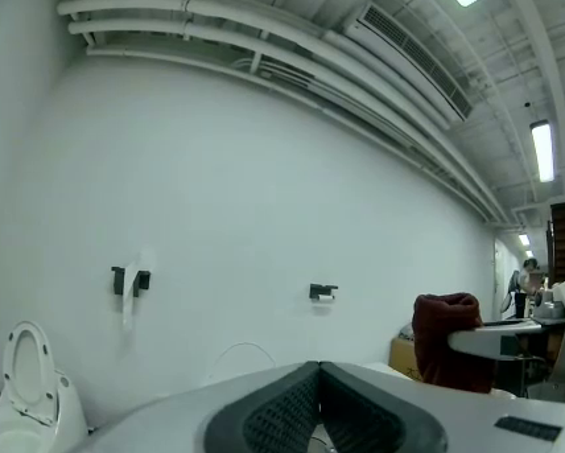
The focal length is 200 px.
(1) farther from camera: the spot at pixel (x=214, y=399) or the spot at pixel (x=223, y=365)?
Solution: spot at pixel (x=223, y=365)
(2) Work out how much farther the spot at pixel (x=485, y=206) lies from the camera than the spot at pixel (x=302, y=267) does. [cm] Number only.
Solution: 96
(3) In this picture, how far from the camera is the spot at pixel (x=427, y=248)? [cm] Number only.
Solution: 181
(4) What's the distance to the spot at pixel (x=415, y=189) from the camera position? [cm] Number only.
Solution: 191
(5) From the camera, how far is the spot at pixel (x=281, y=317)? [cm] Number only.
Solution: 116
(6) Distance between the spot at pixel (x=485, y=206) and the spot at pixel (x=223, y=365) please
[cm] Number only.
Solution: 388
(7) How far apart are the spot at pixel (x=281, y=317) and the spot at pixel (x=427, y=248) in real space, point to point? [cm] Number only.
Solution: 174
